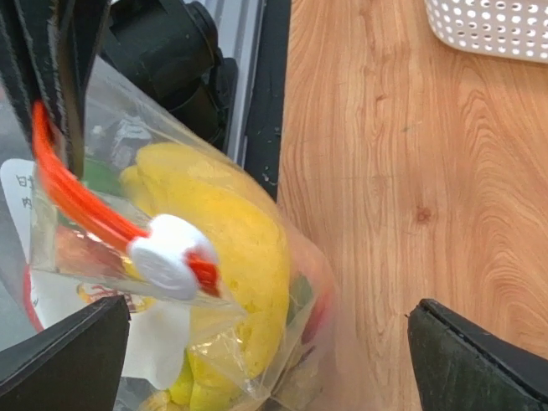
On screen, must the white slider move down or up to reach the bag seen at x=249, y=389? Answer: down
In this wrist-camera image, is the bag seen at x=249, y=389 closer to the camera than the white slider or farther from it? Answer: farther
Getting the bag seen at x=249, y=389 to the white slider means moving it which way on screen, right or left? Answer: left
